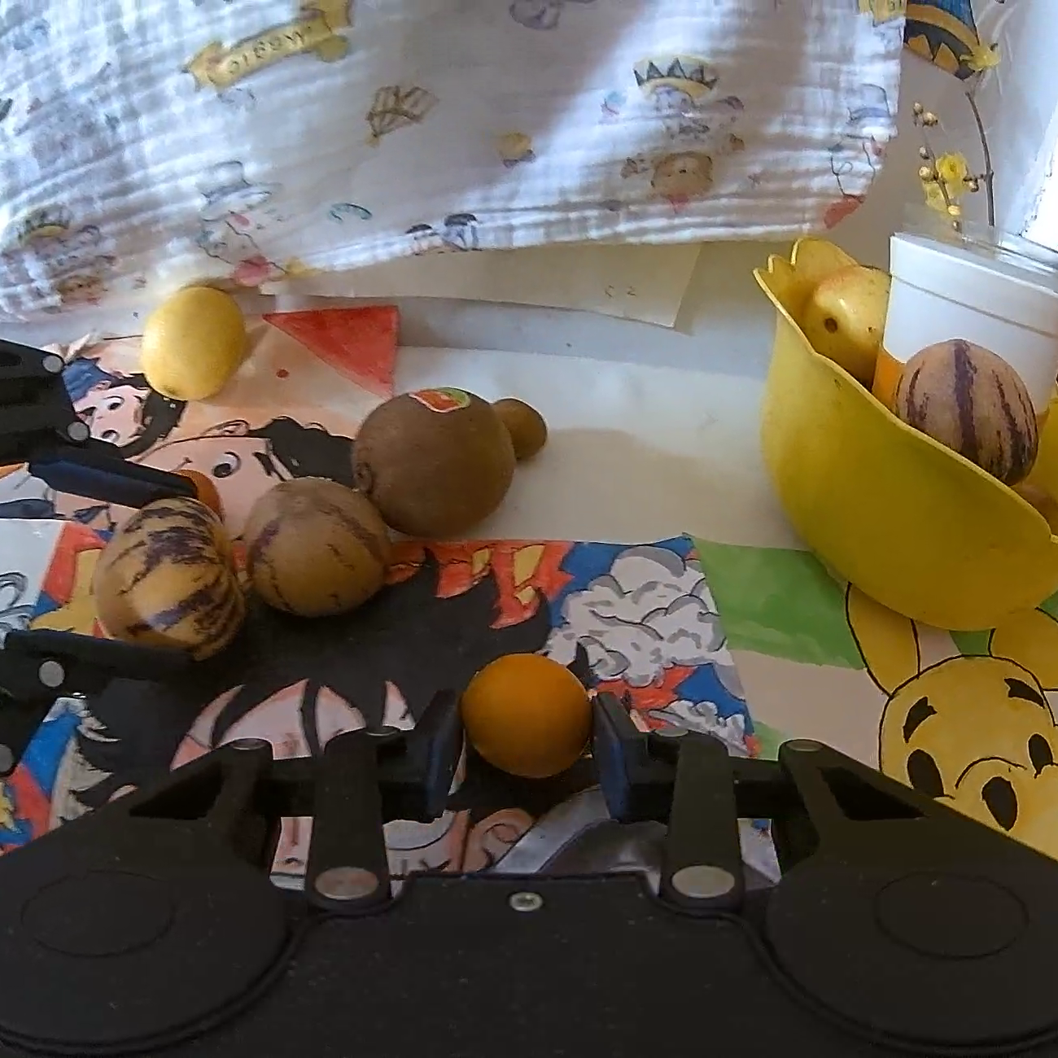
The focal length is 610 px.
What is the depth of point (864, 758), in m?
0.188
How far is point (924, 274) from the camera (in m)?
0.166
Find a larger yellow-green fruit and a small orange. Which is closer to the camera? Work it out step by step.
Larger yellow-green fruit: pixel (195, 336), depth ≈ 24.5 cm
Small orange: pixel (526, 710), depth ≈ 13.9 cm
Comparison: 13.9 < 24.5
Closer to the camera: small orange
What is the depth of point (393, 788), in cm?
9.7
